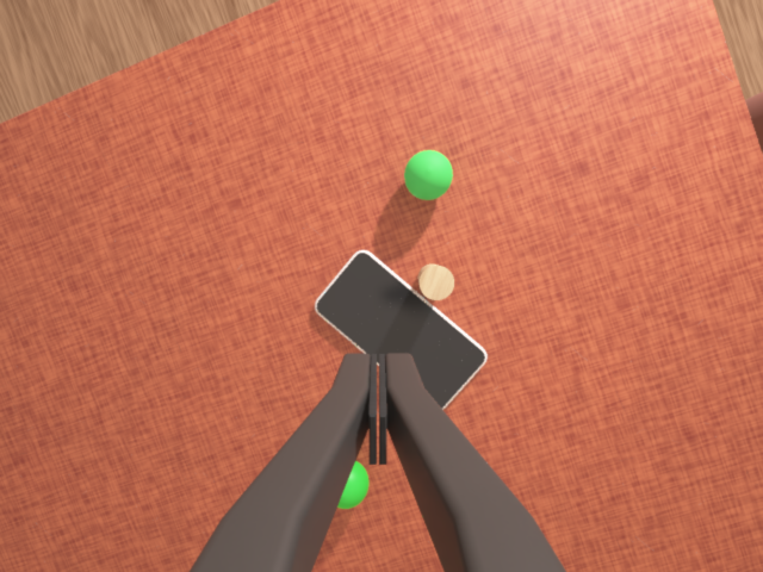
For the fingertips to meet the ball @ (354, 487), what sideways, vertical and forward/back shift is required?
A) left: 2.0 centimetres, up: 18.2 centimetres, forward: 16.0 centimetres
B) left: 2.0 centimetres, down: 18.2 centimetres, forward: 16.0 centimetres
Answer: B
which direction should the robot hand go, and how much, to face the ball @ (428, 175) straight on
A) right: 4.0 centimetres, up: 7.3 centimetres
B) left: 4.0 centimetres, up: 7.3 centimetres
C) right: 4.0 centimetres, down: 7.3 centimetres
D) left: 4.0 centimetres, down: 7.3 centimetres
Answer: A
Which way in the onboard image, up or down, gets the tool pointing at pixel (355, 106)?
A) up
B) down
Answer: A
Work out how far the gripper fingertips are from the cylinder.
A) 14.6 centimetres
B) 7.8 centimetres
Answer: A
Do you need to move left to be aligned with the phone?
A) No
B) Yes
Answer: A
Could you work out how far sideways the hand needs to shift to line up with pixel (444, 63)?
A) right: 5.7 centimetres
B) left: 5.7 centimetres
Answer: A
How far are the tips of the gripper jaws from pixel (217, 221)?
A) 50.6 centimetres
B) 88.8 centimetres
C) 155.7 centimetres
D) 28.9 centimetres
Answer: D
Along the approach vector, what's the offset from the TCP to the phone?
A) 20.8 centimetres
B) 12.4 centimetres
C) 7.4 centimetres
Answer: A
